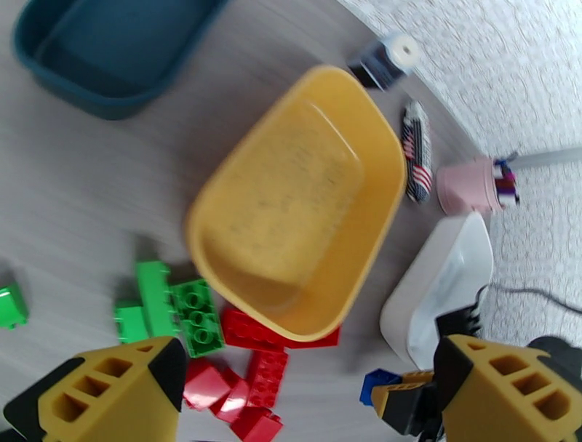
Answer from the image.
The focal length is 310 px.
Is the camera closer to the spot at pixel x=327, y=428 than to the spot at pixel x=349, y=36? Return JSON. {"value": true}
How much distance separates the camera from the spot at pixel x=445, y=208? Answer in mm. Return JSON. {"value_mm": 513}
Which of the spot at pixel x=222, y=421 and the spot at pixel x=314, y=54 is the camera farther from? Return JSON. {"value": "spot at pixel x=314, y=54"}
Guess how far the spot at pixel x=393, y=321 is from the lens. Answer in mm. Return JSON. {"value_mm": 363}
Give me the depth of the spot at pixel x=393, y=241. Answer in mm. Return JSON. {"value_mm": 421}
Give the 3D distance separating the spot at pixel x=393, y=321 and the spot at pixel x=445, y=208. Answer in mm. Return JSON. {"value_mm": 255}
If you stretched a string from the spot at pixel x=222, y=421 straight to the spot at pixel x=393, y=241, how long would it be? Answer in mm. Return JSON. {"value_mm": 322}
